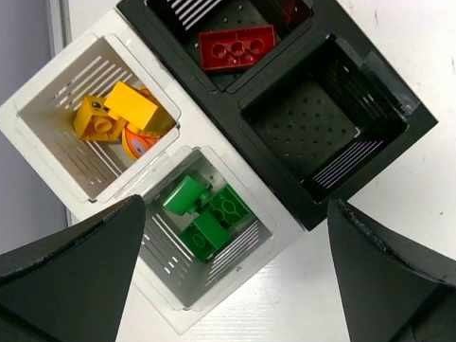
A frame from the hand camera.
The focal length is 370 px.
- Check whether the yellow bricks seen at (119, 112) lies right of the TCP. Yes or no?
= No.
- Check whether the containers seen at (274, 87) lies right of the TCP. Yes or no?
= Yes.
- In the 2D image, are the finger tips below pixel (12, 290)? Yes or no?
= No.
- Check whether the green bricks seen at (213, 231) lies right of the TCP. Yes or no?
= No.
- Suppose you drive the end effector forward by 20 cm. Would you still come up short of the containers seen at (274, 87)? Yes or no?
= No.
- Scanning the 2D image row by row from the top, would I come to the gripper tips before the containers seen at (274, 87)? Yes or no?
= No.
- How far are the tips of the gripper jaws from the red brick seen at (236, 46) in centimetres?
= 20
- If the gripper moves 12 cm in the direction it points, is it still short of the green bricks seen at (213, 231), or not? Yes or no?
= No.
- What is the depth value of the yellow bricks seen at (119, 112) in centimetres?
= 24
